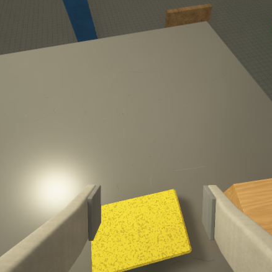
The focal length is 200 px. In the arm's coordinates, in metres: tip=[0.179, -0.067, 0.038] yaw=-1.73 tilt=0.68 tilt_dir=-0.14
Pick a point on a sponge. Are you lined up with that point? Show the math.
Sponge: pixel (139, 233)
Going straight down, the gripper lands at: (153, 225)
Gap right in the picture ≈ -0.014 m
Gap up in the picture ≈ -0.007 m
Picture right, in the arm's axes = (cos(yaw), sin(yaw)) = (cos(-1.73), sin(-1.73)) = (-0.159, -0.987)
Picture up, in the arm's axes = (-sin(yaw), cos(yaw)) = (0.987, -0.159)
Move = gap right × picture right + gap up × picture up = -0.014 × (-0.159, -0.987) + (-0.007) × (0.987, -0.159) = (-0.005, 0.015) m
Target = tip + move = (0.179, -0.067) + (-0.005, 0.015) = (0.174, -0.052) m
Length of the move = √((-0.005)² + 0.015²) = 0.016 m
Lined up (within 0.02 m)? 0.016 < 0.02, so yes
